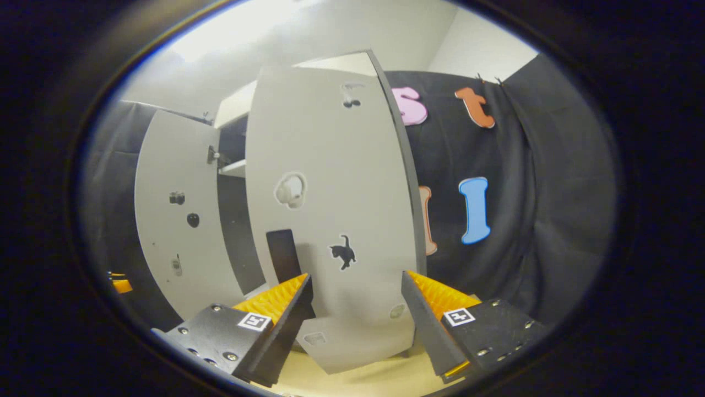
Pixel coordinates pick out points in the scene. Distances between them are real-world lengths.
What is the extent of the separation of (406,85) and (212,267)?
1.11m

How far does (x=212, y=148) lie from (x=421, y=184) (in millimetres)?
747

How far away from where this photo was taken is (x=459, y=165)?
646 millimetres

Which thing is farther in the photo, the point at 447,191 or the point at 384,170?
the point at 447,191

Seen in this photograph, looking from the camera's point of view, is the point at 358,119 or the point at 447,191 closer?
the point at 358,119

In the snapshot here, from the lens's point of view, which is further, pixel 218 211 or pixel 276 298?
pixel 218 211

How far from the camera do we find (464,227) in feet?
2.13

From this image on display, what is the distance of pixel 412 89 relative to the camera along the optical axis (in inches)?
26.19

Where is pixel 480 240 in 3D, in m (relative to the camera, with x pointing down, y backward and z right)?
(0.193, -0.636, 0.580)

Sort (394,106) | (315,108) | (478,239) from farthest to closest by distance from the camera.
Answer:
(478,239), (394,106), (315,108)

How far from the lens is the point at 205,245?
1.040 ft

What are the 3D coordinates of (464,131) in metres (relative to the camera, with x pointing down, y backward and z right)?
(-0.374, -0.637, 0.516)

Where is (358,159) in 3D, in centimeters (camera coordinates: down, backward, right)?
(-7.3, -25.4, 0.8)

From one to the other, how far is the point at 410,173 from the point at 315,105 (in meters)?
0.20

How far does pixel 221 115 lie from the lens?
1.220ft

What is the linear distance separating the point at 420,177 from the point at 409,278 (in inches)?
23.86

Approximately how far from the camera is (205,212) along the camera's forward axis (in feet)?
1.11

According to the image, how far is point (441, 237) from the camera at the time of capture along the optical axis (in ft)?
2.17

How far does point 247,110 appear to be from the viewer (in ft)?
1.21

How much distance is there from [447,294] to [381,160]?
0.752ft

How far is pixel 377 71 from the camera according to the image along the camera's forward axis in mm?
312

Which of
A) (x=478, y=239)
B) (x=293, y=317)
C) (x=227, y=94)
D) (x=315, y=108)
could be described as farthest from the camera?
(x=478, y=239)

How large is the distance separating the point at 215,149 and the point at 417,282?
0.57 metres
